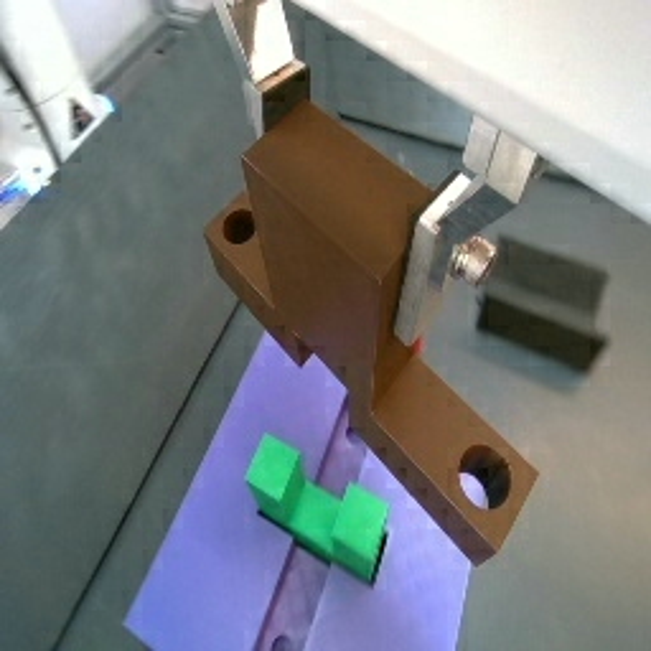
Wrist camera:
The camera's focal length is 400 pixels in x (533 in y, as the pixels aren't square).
the spot at (161, 222) distance from lens: 43.9 cm.
est. distance the spot at (230, 100) to the spot at (453, 375): 37.7 cm.
the spot at (631, 265) depth from viewpoint: 47.9 cm.
distance between the spot at (631, 265) and the spot at (578, 448): 21.4 cm.
